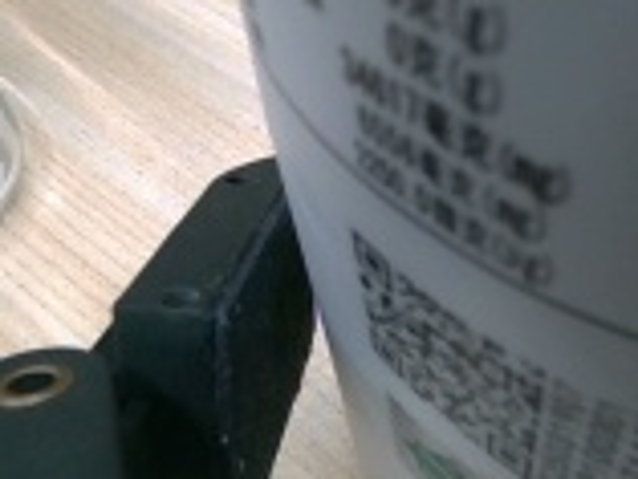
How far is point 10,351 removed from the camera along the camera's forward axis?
148mm

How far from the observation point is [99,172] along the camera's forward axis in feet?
0.551

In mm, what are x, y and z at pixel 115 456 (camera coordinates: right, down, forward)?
(-13, 15, 65)

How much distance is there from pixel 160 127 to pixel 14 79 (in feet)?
0.113

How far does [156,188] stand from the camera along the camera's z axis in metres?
0.164

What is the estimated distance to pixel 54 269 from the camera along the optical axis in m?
0.156

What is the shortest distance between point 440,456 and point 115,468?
0.93 inches

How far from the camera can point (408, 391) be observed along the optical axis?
0.218 feet

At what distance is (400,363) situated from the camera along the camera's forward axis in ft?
0.213

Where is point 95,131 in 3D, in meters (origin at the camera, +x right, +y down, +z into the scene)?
(-0.041, -0.021, 0.174)

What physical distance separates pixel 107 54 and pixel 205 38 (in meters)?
0.020

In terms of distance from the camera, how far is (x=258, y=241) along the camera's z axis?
3.27 inches

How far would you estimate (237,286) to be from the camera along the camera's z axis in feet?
0.251

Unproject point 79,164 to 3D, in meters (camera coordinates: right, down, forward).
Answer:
(-0.043, -0.014, 0.170)

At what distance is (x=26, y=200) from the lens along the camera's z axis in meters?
0.167
